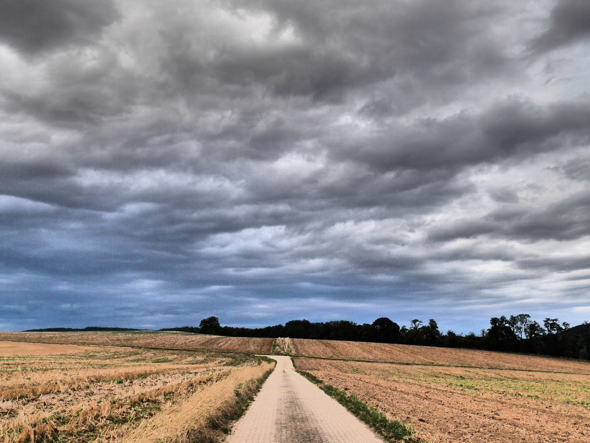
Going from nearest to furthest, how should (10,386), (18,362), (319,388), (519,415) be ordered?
(519,415) < (10,386) < (319,388) < (18,362)

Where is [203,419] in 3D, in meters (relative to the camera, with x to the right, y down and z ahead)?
(-3.23, 7.09, 13.88)

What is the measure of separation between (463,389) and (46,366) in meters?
39.5

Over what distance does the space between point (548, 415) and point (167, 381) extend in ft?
78.7

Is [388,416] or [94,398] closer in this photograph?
[388,416]

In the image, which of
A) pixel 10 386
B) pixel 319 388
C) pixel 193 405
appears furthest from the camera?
pixel 319 388

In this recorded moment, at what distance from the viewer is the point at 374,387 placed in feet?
96.6

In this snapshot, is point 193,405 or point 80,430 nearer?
point 80,430

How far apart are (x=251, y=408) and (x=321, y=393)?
24.9 ft

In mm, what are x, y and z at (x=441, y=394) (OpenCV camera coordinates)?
(10284, 12204, 26716)

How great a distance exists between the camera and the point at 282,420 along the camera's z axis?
16354 mm

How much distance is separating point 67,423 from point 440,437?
42.1ft

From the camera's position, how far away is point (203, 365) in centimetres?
5027

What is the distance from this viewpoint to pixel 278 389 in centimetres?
2841

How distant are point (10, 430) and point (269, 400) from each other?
43.5ft

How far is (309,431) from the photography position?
14127 mm

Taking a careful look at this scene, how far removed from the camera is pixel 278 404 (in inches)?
831

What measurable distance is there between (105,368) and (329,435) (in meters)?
31.5

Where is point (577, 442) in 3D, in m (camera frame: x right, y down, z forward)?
(10.56, 8.27, 14.02)

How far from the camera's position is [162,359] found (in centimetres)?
6028

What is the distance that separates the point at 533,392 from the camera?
3256 cm

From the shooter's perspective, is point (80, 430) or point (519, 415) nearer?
point (80, 430)

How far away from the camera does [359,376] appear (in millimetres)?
41413
